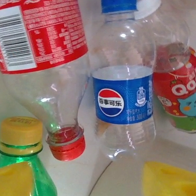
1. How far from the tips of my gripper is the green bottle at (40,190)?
2.9 in
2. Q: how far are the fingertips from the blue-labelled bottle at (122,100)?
3.8 in
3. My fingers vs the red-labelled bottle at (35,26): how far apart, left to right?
1.1 in to the left
